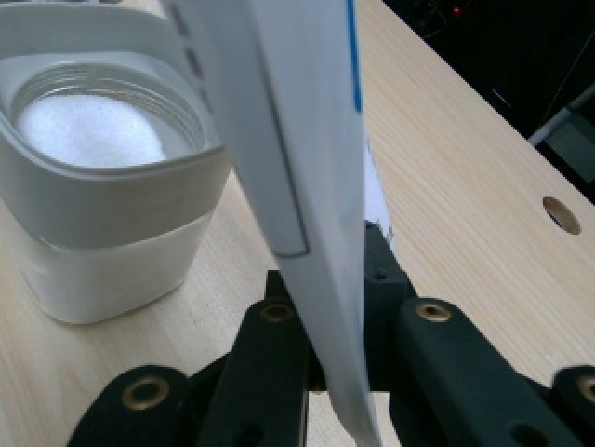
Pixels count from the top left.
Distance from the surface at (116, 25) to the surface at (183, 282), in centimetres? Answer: Around 11.9 centimetres.
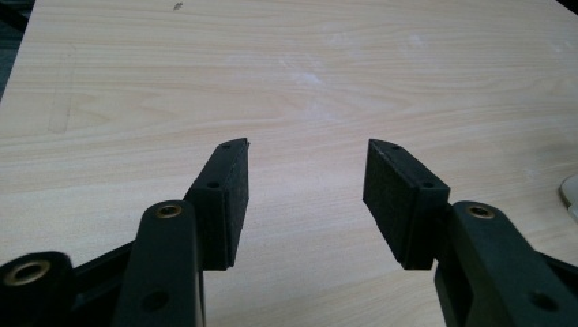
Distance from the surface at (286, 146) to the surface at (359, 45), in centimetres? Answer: Around 16.8 centimetres.
